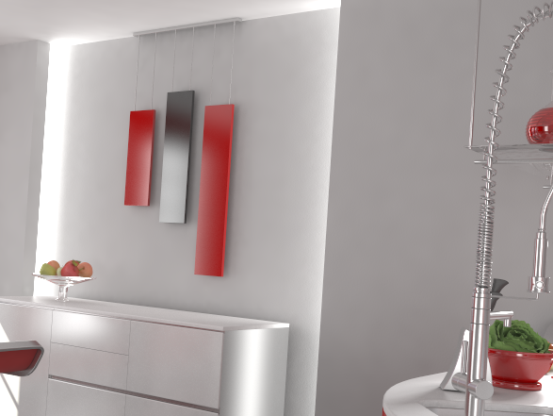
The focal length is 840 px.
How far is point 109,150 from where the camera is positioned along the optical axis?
5.44 meters

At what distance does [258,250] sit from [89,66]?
1.87 meters

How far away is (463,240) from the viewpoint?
12.8 ft

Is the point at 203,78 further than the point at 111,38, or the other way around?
the point at 111,38

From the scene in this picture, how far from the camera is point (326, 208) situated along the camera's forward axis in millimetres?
4539

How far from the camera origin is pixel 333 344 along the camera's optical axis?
4.21 meters

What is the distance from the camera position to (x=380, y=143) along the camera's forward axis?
4173 mm

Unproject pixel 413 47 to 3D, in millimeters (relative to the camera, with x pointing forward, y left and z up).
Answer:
(4121, -650, 766)

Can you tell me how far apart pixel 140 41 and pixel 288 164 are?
56.0 inches

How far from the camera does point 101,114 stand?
5512 millimetres

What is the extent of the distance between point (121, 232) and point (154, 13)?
1.39 metres

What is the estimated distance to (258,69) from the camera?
4856mm

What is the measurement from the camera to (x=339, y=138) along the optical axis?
14.1ft

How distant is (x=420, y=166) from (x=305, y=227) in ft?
2.68

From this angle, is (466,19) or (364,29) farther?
(364,29)

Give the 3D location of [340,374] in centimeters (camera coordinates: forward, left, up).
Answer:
(418, -32, -83)

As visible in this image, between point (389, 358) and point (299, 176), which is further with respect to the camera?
point (299, 176)

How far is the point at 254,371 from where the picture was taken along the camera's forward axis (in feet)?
13.9

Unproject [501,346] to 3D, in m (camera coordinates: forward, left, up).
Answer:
(2.55, -0.67, -0.42)

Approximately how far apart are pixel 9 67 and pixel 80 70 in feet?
1.74

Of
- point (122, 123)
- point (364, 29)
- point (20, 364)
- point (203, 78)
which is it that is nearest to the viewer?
point (20, 364)

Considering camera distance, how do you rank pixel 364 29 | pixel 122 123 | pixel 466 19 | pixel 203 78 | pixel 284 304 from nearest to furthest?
pixel 466 19
pixel 364 29
pixel 284 304
pixel 203 78
pixel 122 123

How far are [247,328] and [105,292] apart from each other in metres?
1.53
